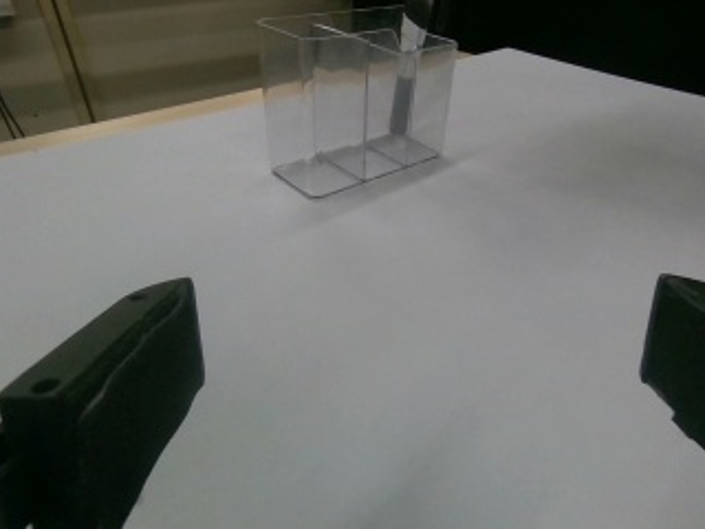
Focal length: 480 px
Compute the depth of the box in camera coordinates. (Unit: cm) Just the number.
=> 30
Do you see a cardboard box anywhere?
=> no
